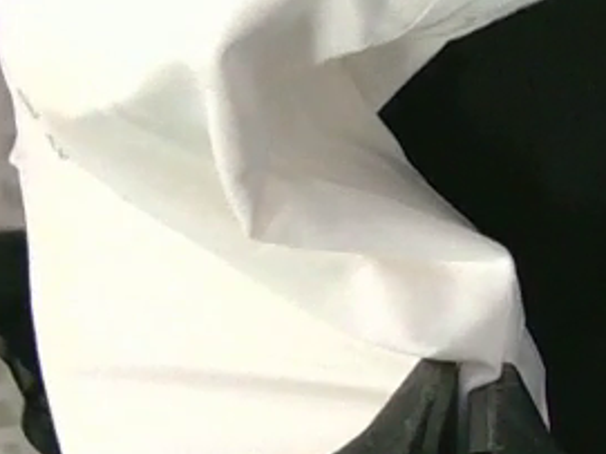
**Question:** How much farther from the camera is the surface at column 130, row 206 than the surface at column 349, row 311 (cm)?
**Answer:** 2.8

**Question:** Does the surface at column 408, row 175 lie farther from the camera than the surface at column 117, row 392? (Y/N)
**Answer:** N

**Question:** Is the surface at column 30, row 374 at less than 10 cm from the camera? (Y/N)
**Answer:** N

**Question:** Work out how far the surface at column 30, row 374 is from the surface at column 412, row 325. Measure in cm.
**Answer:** 12.1

